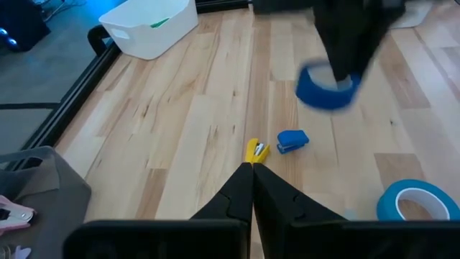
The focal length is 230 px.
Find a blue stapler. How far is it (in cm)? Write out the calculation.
Pixel: (292, 139)
Endpoints: (287, 130), (295, 149)
Apparent span = √((295 − 287)² + (149 − 130)²) = 21 px
True span ≈ 2.7 cm
Depth = focal length × true span / apparent span = 230 × 2.7 / 21 = 29.6 cm
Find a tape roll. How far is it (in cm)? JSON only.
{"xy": [412, 190], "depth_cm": 23.1}
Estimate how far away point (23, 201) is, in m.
0.33
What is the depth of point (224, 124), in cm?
36.1
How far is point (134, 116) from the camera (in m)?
0.40
